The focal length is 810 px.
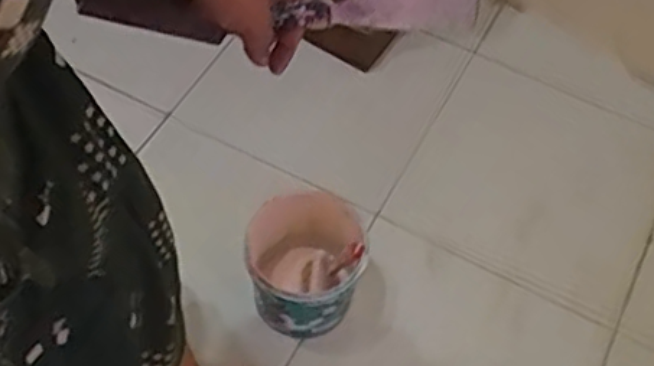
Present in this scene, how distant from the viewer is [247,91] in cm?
137.1

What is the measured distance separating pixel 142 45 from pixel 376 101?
0.393m

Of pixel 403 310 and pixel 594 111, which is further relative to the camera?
pixel 594 111

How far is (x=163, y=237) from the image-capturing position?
75.5 cm

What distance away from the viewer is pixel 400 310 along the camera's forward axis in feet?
3.812

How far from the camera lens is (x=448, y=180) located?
1.324 metres

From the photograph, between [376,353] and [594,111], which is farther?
[594,111]

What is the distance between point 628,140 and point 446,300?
1.393ft

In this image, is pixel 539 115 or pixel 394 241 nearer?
pixel 394 241

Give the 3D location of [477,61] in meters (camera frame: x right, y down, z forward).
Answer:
(0.256, -0.208, 1.371)

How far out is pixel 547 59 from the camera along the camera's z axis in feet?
4.647

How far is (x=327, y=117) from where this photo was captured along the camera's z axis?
1.363 metres

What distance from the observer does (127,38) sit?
49.71 inches

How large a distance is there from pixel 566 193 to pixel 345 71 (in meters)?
0.418

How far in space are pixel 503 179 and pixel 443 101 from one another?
163 mm

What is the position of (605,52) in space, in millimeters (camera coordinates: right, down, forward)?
(465, -218, 1339)

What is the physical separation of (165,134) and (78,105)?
669mm

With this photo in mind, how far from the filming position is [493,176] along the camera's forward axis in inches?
51.81

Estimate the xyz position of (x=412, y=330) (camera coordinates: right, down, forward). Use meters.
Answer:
(0.121, 0.210, 1.148)

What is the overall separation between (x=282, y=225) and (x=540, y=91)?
1.706 ft

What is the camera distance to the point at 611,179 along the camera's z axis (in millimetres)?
1296
